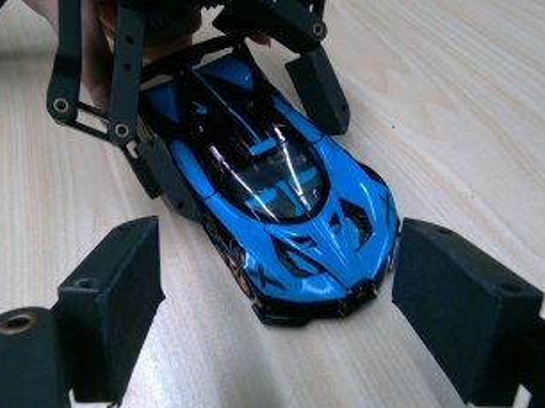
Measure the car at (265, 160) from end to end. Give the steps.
Real span ≈ 12.3 cm
Endpoints: (205, 64), (357, 307)
Apparent span = √((357 − 205)² + (307 − 64)²) = 287 px
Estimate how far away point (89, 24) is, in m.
0.156
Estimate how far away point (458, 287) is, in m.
0.074
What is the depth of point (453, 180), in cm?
17.4
